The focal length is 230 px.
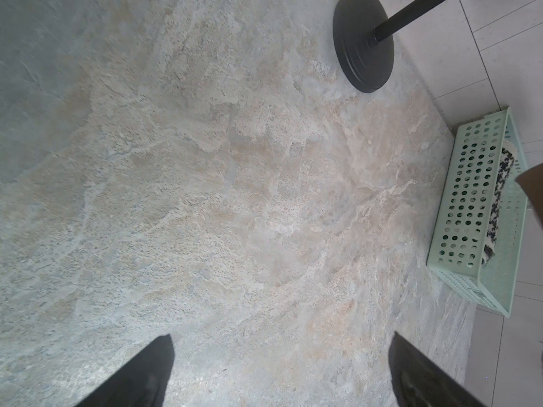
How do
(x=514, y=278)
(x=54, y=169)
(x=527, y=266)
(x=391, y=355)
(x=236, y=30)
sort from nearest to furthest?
(x=391, y=355) → (x=54, y=169) → (x=236, y=30) → (x=514, y=278) → (x=527, y=266)

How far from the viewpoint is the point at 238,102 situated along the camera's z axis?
0.214 m

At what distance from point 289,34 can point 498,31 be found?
317 mm

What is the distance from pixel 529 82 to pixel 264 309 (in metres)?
0.537

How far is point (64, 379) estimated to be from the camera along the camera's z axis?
0.150 m

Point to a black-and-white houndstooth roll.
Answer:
(497, 211)

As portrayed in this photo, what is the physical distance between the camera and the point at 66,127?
0.153 meters

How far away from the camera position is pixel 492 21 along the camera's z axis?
306 millimetres

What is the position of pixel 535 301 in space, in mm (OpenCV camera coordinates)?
(717, 249, 568)

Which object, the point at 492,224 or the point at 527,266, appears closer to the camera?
the point at 492,224

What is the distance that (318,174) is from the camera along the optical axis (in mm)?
266

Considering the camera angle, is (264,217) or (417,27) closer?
(264,217)

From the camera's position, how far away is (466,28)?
1.059 ft

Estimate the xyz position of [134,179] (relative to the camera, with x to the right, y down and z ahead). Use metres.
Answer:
(-0.098, -0.016, 0.171)

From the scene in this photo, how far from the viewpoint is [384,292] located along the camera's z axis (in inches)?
13.38

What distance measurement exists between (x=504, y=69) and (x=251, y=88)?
0.429 meters

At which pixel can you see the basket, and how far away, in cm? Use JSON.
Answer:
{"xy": [466, 197], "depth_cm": 40.3}

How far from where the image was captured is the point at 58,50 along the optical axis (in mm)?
152
